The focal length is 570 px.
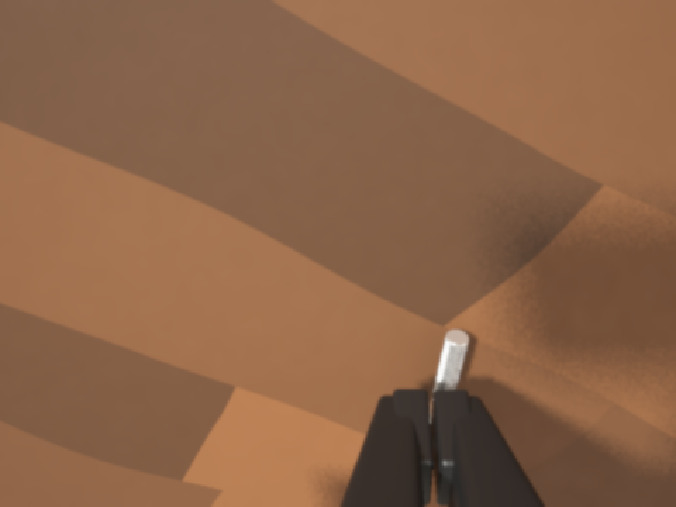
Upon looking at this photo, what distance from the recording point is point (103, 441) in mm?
155

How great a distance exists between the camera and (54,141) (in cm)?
10.3

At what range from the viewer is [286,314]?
0.404 ft

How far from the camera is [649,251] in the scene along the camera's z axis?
0.11 meters

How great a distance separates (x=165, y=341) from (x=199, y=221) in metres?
0.04

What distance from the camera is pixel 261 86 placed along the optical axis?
0.09 m

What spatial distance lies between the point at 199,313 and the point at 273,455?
51mm

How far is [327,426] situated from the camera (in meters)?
0.14

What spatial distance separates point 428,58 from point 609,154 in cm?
3.6

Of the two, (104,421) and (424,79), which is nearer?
(424,79)

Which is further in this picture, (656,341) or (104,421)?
(104,421)

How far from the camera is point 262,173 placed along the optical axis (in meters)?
0.10

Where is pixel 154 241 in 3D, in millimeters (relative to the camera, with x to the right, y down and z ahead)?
(-36, -2, 114)

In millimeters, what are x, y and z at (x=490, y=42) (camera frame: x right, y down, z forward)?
(23, -32, 87)

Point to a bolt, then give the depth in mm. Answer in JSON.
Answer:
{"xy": [451, 361], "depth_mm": 119}

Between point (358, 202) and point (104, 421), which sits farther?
point (104, 421)

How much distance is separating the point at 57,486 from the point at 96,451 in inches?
0.93

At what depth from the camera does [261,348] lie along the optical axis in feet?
0.43
